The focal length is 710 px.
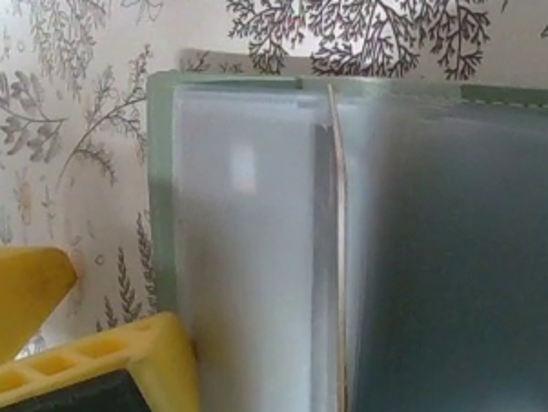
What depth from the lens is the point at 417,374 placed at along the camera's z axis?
4.97 inches

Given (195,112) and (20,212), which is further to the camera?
(20,212)

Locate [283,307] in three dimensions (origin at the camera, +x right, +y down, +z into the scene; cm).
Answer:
(0.2, 2.1, 15.2)

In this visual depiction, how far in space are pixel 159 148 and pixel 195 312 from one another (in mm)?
45

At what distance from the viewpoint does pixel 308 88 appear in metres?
0.146

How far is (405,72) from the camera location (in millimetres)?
134

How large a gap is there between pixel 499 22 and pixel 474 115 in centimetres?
1.7

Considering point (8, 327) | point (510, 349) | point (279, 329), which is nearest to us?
point (510, 349)

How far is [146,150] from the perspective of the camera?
8.57 inches

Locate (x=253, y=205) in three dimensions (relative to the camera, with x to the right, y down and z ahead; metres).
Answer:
(-0.004, 0.000, 0.160)

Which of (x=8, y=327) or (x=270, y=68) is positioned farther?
(x=8, y=327)

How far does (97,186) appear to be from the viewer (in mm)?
248

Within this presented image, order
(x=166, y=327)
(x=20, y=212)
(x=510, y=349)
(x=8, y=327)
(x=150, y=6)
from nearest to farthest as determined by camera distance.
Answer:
(x=510, y=349) → (x=166, y=327) → (x=150, y=6) → (x=8, y=327) → (x=20, y=212)

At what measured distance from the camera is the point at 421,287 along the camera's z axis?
0.124m

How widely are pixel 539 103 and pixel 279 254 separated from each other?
0.212 feet

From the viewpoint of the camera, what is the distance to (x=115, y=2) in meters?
0.231

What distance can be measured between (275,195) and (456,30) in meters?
0.051

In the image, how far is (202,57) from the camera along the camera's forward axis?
0.626 ft

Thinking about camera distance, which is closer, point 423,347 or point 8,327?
point 423,347

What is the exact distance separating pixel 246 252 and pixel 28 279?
0.386 feet

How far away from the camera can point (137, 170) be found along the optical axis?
0.734ft

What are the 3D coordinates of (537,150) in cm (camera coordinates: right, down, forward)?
(4.0, -0.8, 10.5)

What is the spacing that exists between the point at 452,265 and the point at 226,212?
0.217 feet
